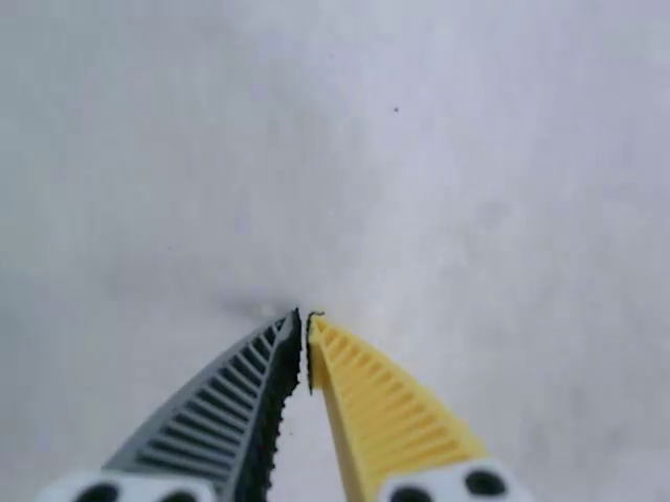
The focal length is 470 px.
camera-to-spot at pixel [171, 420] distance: 0.087 meters
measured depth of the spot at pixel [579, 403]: 0.141 meters
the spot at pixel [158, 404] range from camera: 0.135 meters
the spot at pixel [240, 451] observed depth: 0.083 meters
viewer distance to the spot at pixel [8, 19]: 0.121 meters
